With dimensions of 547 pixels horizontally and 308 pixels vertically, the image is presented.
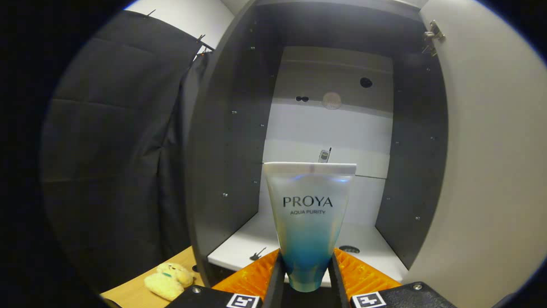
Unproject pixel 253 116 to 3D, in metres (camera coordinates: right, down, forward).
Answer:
(-0.045, -0.094, 0.399)

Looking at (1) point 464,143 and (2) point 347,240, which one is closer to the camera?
(1) point 464,143

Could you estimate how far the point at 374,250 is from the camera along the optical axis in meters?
0.273

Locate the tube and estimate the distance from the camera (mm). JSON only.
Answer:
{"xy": [309, 214], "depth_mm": 89}

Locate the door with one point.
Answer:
(496, 175)

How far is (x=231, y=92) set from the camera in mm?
291

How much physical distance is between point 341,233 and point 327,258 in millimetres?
322

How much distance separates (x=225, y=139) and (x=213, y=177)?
0.238ft

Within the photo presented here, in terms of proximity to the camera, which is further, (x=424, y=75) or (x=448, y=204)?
(x=424, y=75)

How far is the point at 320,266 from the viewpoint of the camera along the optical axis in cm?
10.0

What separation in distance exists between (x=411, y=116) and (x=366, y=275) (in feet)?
1.174

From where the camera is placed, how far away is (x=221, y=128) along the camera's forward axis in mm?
282

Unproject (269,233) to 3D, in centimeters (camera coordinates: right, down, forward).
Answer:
(-1.5, 19.3, 35.9)

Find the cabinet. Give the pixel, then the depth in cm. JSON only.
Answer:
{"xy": [226, 146], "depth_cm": 30.4}

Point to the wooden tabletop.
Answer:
(130, 295)

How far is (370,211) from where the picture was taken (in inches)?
16.13

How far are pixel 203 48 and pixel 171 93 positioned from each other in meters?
0.477

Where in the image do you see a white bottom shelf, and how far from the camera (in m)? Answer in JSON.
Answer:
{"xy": [249, 242], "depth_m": 0.311}

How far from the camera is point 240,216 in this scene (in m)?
0.378

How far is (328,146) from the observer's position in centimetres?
44.8

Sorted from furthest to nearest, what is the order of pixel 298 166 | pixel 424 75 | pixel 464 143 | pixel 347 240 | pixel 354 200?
1. pixel 354 200
2. pixel 347 240
3. pixel 424 75
4. pixel 464 143
5. pixel 298 166

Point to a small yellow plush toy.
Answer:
[169, 280]

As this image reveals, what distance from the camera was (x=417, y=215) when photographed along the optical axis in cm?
21.1
